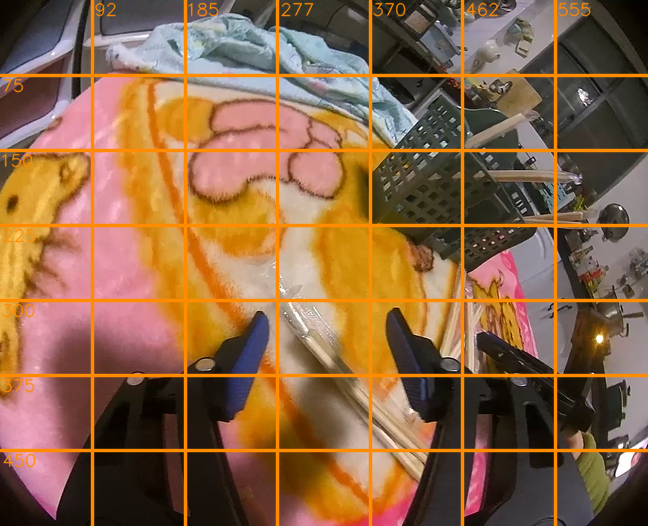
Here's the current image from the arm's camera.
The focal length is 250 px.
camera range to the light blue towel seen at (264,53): 0.227 meters
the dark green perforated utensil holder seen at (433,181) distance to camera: 0.179 meters
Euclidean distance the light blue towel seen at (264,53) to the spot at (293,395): 0.350 meters
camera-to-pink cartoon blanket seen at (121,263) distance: 0.096 meters
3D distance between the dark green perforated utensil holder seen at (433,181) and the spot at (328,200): 0.087 meters
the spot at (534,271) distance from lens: 1.100 meters
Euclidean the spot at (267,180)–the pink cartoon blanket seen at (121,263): 0.115 meters
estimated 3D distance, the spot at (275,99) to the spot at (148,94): 0.143 meters
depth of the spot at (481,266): 0.318 meters
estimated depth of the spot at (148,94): 0.147 meters
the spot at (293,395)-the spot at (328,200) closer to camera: the spot at (293,395)
